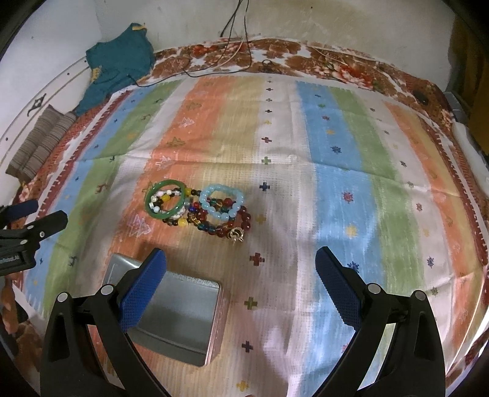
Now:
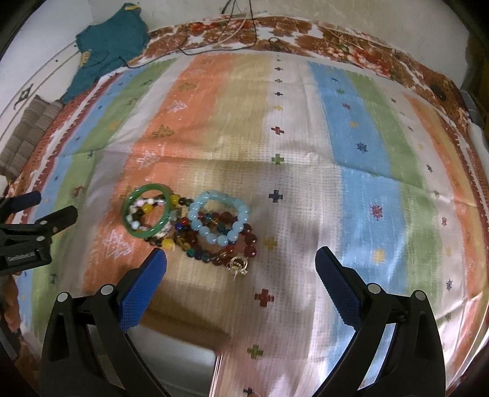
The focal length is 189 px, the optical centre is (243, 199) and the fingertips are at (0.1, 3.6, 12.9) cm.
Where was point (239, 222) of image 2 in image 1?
[237, 204]
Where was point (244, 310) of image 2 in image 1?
[241, 269]
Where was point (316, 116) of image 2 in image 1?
[298, 127]
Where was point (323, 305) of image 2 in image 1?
[305, 267]
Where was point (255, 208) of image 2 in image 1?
[249, 195]
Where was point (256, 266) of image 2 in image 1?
[250, 235]
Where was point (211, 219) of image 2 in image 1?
[216, 203]
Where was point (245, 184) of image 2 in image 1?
[241, 179]
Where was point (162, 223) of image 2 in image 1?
[178, 208]
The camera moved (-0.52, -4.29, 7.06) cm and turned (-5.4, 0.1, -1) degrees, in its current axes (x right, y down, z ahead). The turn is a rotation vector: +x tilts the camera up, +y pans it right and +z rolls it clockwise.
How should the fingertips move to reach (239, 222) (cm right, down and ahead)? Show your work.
In image 1: (237, 204)
Lens distortion: small
With the camera's turn undone = (237, 204) rotated by (5.4, -0.1, 1) degrees = (237, 186)
Disparity in y = 186 − 222 = -36 px
Pixels from centre = 186 − 199 = -13 px
Depth = (focal length × move down − pixels from centre × move ahead) / disparity = (189 × (-4.29) − (-13) × 7.06) / (-36) = (-810.81 − (-91.78)) / (-36) = -719.03 / (-36) = 20.0 cm
Right of the camera = (x − centre x) × depth / focal length = (239 − 243) × 20.0 / 189 = -0.4 cm
Down from the camera = (y − centre y) × depth / focal length = (222 − 199) × 20.0 / 189 = 2.4 cm
From the fingertips = (right, down, depth) − fingertips = (-0.4, 2.4, 20.0) − (0.1, 3.6, 12.9) = (-0.5, -1.2, 7.1) cm
Between the fingers? no
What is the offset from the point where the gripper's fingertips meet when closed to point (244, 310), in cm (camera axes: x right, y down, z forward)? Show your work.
In image 1: (241, 269)
Lens distortion: too large to triangulate
Depth by eye ≈ 16.2 cm
Right of the camera ≈ 0.0 cm
Down from the camera ≈ 10.9 cm
From the fingertips = (right, down, depth) − fingertips = (0.0, 10.9, 16.2) − (0.1, 3.6, 12.9) = (-0.1, 7.3, 3.3) cm
Between the fingers? no
